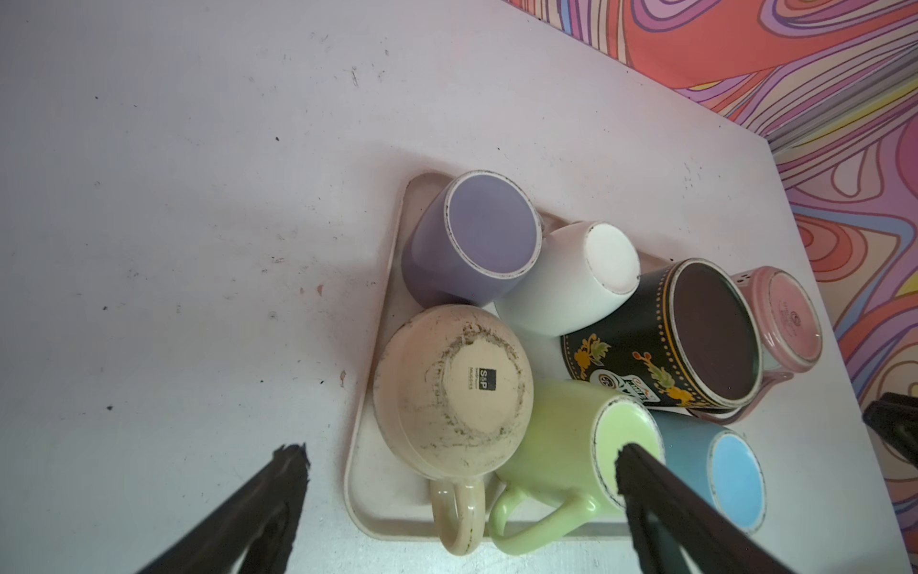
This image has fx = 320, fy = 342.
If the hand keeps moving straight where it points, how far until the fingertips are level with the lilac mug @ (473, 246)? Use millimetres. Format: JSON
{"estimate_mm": 128}
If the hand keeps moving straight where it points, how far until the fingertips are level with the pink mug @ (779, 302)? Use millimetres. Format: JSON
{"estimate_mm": 169}
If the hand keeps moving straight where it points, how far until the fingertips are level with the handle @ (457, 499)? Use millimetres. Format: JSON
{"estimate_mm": 48}
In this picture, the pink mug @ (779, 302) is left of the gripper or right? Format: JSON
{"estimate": "right"}
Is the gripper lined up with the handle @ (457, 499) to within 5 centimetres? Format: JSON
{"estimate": false}
